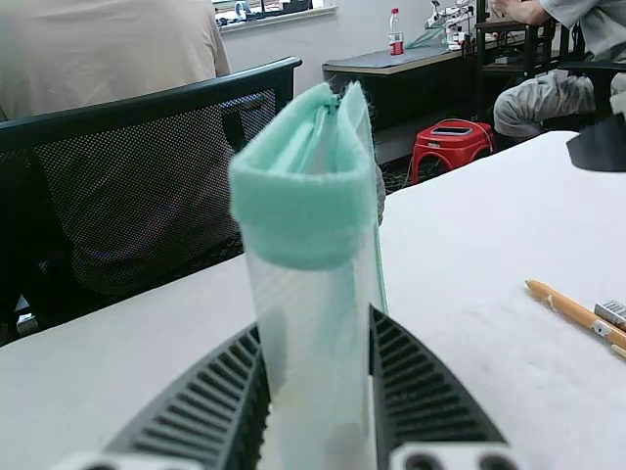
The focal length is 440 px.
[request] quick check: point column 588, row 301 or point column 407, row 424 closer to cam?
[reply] point column 407, row 424
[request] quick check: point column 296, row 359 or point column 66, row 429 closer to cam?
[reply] point column 296, row 359
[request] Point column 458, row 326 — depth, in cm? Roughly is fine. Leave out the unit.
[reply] 37
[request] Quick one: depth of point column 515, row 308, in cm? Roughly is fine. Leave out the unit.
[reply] 37
